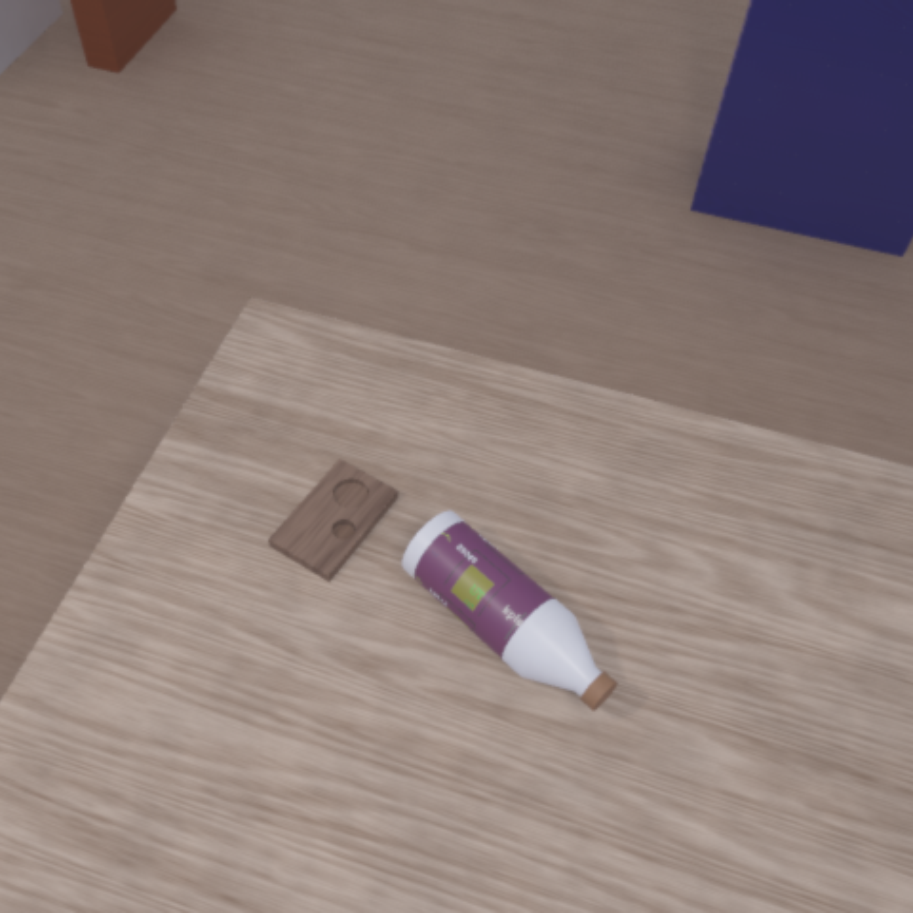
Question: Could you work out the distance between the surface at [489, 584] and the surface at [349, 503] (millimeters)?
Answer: 182 millimeters

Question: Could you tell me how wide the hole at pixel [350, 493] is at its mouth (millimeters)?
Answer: 34 millimeters

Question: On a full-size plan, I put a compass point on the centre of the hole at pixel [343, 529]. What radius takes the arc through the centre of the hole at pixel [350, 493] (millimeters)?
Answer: 40 millimeters

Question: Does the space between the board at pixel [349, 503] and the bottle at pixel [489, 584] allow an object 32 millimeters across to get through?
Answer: Yes

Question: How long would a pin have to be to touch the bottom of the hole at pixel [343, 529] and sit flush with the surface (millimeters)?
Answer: 9 millimeters

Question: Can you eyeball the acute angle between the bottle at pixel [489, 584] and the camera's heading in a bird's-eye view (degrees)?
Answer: 49°

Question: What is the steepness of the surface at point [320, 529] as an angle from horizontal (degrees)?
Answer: 1°

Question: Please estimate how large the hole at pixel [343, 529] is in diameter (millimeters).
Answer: 22 millimeters

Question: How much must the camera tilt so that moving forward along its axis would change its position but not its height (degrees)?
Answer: 53°

